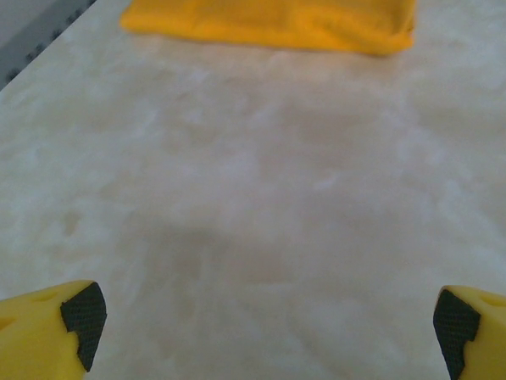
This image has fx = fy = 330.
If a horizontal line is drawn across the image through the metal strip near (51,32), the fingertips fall below it.
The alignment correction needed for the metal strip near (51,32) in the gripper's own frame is 0.18 m left and 0.06 m up.
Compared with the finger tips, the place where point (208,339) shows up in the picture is lower.
